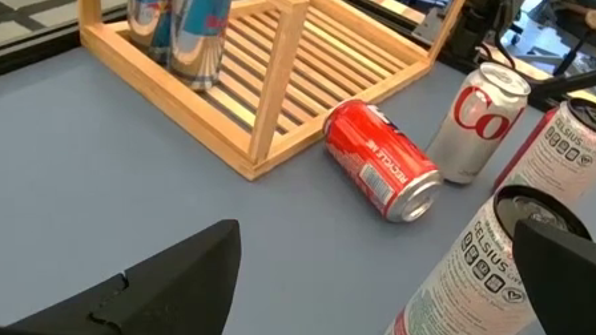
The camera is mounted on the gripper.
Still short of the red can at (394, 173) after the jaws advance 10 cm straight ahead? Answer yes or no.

Yes.

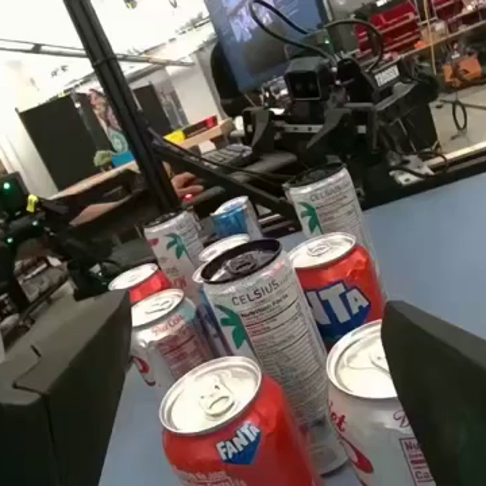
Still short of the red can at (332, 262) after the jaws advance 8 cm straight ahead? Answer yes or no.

Yes.

